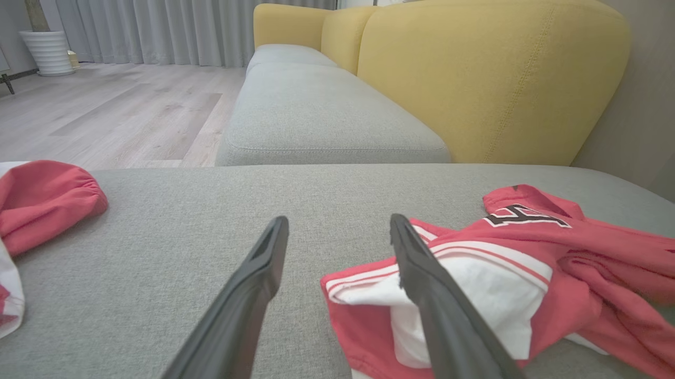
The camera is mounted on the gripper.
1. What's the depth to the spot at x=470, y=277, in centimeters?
14.9 centimeters
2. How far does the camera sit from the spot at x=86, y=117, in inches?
57.1 inches
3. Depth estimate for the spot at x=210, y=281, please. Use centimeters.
20.2 centimeters
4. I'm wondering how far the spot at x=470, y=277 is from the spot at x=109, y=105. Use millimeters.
2287 millimeters
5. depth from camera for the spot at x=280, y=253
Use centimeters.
9.2 centimeters
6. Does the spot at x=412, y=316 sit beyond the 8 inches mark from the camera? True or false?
false
